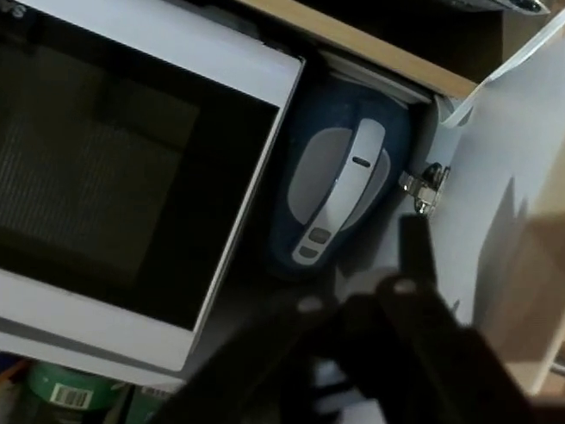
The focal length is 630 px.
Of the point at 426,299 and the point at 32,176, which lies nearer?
the point at 426,299

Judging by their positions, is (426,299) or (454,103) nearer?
(426,299)

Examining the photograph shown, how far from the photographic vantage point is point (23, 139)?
52.1 cm

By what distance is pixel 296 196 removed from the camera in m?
0.63

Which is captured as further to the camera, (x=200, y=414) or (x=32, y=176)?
(x=32, y=176)

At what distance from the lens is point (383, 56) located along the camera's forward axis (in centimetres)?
50.9

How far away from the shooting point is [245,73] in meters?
0.51

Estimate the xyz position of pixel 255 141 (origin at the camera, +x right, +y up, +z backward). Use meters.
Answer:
(-0.021, 0.057, -0.521)

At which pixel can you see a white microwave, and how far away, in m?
(90, 134), 0.519 m

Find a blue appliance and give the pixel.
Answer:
[343,185]

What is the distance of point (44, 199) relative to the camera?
53.3cm

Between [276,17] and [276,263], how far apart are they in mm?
257

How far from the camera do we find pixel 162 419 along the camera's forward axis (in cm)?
9.4

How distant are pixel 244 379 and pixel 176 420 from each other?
0.038 feet

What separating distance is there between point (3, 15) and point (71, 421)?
14.47 inches

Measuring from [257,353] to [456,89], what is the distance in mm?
464

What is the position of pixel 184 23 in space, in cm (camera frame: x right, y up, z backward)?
(-7.3, 14.4, -49.7)

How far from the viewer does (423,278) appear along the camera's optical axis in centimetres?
12.7

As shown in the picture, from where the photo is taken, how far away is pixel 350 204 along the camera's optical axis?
616 mm
